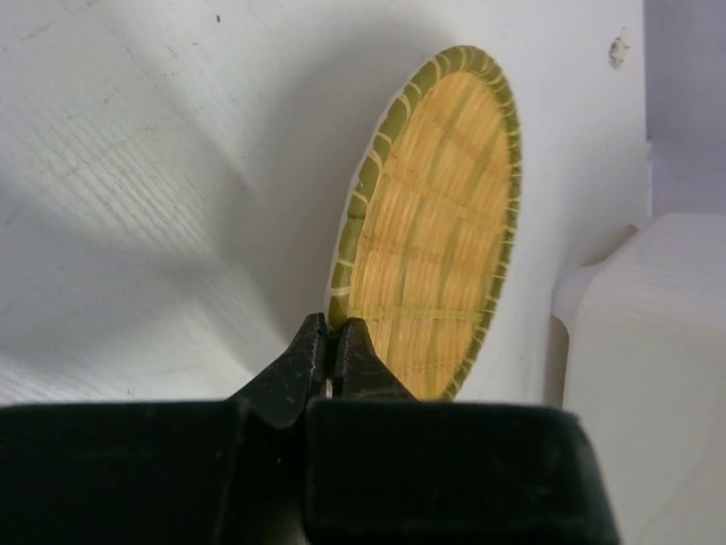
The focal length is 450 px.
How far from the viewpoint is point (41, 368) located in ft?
0.42

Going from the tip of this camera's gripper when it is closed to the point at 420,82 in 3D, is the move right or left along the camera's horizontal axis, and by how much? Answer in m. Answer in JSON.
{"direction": "right", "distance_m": 0.028}

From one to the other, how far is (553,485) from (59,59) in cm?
14.1

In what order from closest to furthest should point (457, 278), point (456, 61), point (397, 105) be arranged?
1. point (397, 105)
2. point (456, 61)
3. point (457, 278)

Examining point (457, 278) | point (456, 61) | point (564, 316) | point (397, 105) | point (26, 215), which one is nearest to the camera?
point (26, 215)

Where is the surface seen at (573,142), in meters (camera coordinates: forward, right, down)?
(0.321, 0.159, -0.098)

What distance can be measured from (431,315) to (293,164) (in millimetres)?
102

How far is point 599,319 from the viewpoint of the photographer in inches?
13.16

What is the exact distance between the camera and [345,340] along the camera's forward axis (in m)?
0.12

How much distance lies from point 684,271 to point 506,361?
155 mm

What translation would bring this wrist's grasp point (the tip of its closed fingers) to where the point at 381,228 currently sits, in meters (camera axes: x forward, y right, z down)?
(0.031, 0.016, -0.036)

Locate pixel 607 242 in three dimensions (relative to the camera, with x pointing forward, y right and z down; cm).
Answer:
(42.1, 24.1, -3.3)

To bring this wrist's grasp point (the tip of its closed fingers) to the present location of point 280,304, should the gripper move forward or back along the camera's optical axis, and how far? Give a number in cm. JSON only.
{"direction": "forward", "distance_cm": 3.0}

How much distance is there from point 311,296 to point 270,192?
0.05 meters

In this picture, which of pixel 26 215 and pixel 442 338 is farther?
pixel 442 338

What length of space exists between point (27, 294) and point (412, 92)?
13.3cm

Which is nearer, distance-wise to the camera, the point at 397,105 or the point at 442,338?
the point at 397,105

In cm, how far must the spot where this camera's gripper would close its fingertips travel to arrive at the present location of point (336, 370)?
5.1

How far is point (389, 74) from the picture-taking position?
189 millimetres

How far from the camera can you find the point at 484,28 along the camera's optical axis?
0.22 metres

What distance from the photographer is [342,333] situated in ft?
0.41

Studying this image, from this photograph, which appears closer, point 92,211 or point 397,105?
point 92,211

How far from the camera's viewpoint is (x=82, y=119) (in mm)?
120

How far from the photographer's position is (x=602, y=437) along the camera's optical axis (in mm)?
361

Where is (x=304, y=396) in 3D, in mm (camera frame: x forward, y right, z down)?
(82, -9, 22)

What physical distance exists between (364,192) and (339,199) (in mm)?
46

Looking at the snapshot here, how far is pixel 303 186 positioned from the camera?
6.82 inches
